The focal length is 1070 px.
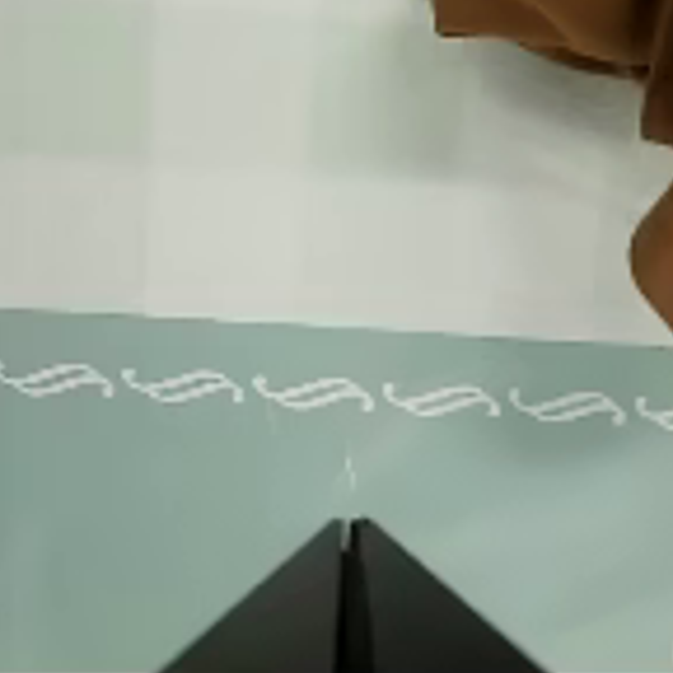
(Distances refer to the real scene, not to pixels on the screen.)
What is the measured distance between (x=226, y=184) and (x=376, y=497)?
103 millimetres

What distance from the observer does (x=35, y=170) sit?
29.3 cm

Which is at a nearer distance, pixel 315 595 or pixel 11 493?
pixel 315 595

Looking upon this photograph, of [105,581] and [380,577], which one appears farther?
[105,581]

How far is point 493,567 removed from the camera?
328mm

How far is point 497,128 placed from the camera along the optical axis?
297mm

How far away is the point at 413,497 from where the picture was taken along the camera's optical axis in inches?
12.66

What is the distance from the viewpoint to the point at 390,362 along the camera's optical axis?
0.312 metres

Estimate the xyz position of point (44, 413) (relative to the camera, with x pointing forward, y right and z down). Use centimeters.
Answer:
(31.1, -8.5, 2.2)

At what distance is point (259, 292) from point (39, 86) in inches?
3.19

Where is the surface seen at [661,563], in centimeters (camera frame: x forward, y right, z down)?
(32.9, 10.0, 7.0)

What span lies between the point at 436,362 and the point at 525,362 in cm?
2.6

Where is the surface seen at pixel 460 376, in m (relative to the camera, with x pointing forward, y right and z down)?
(0.314, 0.036, 0.012)

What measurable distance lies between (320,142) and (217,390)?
77 millimetres

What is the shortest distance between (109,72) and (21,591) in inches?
6.12

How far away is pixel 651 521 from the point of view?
327mm

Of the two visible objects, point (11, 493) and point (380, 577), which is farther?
point (11, 493)

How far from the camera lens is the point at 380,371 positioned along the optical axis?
31.3 centimetres

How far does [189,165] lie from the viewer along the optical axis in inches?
11.61

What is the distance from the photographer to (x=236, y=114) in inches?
11.49

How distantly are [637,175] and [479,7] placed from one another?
2.92 inches
